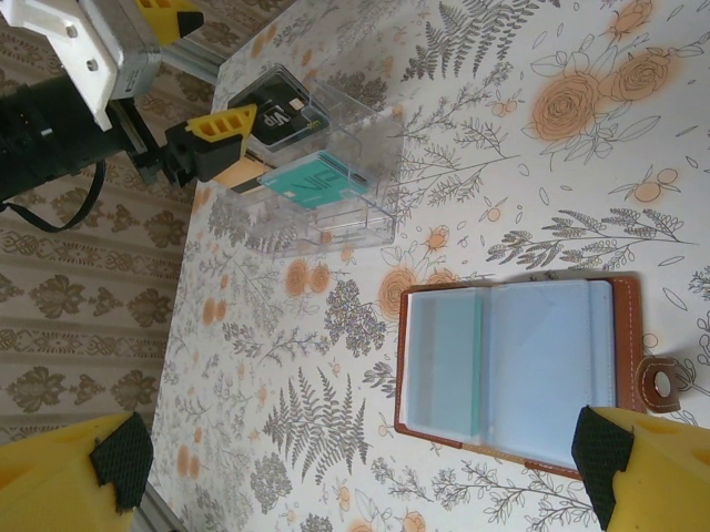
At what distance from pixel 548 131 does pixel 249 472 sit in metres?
0.426

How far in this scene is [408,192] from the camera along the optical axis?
35.4cm

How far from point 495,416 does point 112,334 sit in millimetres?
672

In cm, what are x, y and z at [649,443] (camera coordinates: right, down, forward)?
(4.9, 3.0, 7.2)

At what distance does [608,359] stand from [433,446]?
13.1cm

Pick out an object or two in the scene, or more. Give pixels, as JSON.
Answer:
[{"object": "clear tray", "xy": [373, 217]}]

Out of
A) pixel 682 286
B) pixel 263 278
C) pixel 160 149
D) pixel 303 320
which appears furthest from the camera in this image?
pixel 263 278

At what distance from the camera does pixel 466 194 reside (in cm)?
31.0

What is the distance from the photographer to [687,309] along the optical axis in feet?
0.659

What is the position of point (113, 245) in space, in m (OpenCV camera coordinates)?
(-0.408, -0.034, 0.717)

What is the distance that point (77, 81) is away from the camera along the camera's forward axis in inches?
9.72

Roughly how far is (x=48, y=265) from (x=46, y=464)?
2.385 feet

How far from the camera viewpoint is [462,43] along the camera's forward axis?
0.340 m

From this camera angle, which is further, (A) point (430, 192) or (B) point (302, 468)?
(B) point (302, 468)

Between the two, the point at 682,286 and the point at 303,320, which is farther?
the point at 303,320

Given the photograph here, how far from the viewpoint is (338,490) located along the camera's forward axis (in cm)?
35.1

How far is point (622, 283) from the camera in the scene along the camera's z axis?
22.0cm

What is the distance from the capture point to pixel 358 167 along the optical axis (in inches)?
13.42
